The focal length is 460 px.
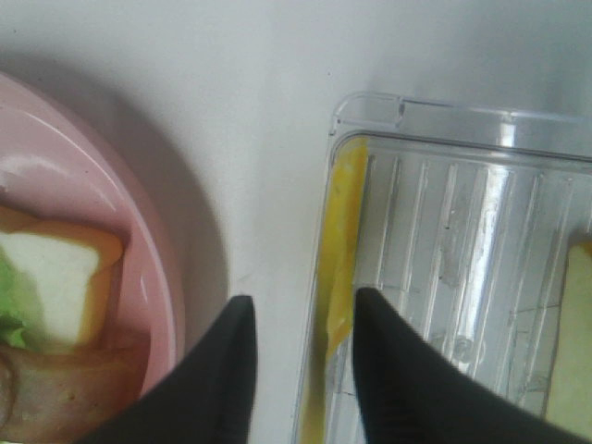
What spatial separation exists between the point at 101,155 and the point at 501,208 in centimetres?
15.5

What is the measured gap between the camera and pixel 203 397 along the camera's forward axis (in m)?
0.073

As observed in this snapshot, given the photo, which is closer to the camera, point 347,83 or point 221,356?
point 221,356

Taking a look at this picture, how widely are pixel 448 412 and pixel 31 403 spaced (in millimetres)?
179

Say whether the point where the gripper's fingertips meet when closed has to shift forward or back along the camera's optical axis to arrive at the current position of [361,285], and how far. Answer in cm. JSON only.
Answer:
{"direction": "forward", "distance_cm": 7.8}

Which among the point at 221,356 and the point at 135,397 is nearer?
the point at 221,356

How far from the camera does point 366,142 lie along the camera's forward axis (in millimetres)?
188

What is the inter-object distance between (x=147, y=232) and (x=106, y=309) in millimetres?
54

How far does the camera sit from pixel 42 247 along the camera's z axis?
18.4cm

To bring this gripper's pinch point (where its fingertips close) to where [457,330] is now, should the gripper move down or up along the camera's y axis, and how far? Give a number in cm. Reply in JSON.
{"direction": "down", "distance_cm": 2.2}

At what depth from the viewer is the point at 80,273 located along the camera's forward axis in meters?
0.183

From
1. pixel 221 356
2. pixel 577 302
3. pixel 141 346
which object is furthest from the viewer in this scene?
pixel 141 346

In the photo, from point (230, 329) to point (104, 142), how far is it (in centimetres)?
12.3

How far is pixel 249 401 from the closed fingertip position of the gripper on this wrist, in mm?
23

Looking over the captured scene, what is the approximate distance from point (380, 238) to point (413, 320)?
3.9cm

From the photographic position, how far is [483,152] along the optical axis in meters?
0.185

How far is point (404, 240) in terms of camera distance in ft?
0.637

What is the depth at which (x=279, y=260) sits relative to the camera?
20.1 cm

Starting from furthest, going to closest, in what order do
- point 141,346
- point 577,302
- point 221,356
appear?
point 141,346, point 577,302, point 221,356

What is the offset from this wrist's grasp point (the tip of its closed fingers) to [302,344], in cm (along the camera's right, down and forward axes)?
(0.3, 3.1, 8.6)

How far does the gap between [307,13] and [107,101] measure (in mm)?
90

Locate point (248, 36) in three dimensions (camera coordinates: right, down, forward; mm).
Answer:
(-19, -67, 185)

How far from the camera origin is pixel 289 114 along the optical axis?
0.190m

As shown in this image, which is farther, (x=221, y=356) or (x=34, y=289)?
(x=34, y=289)

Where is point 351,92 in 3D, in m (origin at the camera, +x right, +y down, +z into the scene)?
(0.022, -0.046, 0.186)

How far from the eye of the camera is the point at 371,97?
0.609 ft

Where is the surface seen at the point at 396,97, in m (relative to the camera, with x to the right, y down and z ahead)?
(0.040, -0.043, 0.184)
